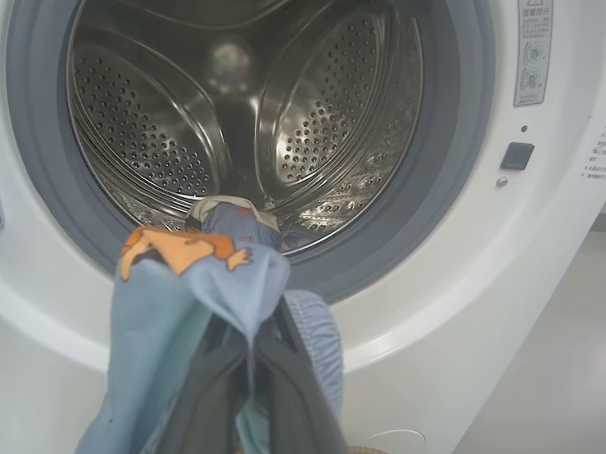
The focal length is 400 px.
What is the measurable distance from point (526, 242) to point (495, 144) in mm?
98

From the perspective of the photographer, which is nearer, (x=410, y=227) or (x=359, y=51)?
(x=410, y=227)

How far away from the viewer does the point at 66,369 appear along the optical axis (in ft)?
1.052

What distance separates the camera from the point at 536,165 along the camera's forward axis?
350 millimetres

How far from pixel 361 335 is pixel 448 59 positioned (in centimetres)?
25.9

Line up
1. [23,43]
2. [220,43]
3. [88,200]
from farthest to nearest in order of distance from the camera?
[220,43], [88,200], [23,43]

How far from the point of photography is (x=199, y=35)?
1.846ft

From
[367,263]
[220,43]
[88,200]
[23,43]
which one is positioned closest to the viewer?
[23,43]

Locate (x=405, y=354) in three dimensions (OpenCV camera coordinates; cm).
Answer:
(10.4, 13.0, 40.8)

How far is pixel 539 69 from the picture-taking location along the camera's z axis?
31.2 centimetres

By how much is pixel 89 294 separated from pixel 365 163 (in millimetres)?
484

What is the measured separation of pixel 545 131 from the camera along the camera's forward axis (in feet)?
1.108

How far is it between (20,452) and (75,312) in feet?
0.622

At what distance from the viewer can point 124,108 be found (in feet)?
1.919

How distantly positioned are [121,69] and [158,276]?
57.1cm

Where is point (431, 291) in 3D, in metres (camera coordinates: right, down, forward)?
(0.124, 0.064, 0.396)

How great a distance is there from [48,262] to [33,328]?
60 millimetres

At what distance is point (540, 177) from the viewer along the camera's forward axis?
353 millimetres

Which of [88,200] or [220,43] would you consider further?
[220,43]

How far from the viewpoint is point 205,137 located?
0.624 m

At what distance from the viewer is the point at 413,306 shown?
401 mm

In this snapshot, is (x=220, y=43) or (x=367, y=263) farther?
(x=220, y=43)

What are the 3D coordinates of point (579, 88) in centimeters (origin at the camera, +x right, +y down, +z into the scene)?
(20.6, -10.3, 31.6)
